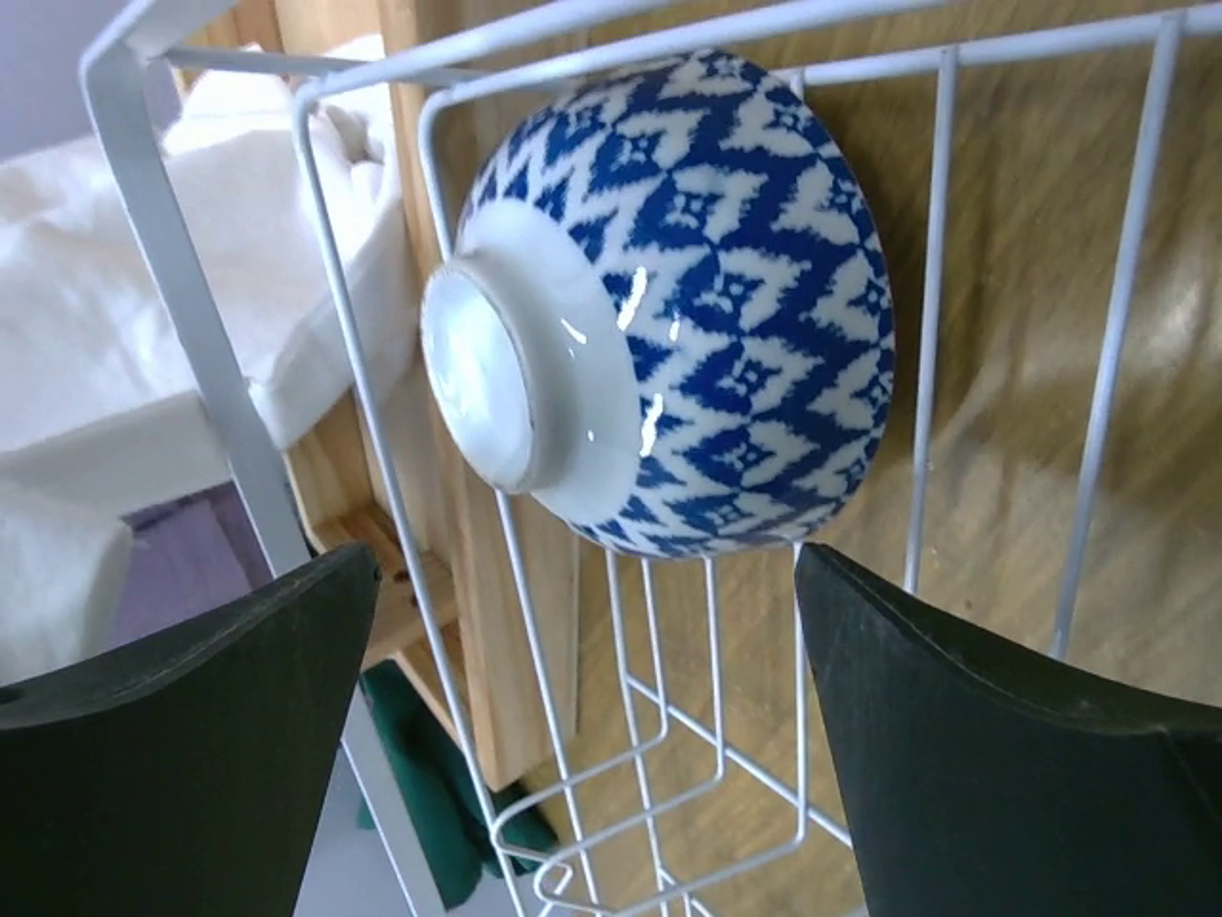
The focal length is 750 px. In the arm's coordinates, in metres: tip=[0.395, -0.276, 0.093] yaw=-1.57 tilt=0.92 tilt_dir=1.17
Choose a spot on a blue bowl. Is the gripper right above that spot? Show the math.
Blue bowl: at (705, 287)
Spot straight below the gripper: (631, 537)
Offset right in the image ≈ 0.009 m
Offset up in the image ≈ 0.054 m
Image right, in the arm's axes = (cos(yaw), sin(yaw)) = (cos(-1.57), sin(-1.57)) = (0.001, -1.000)
Image up, in the arm's axes = (-sin(yaw), cos(yaw)) = (1.000, 0.001)
Move = offset right × image right + offset up × image up = 0.009 × (0.001, -1.000) + 0.054 × (1.000, 0.001) = (0.054, -0.009) m
Target = tip + move = (0.395, -0.276) + (0.054, -0.009) = (0.449, -0.285) m
Distance to move = √(0.054² + (-0.009)²) = 0.055 m
Lined up (within 0.02 m)? 0.055 ≥ 0.02, so no
